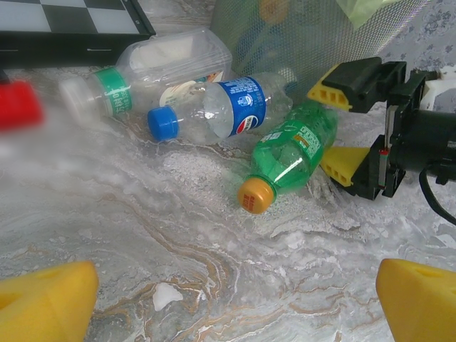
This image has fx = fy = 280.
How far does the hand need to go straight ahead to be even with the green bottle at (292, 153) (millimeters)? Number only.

168

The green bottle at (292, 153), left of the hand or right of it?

right

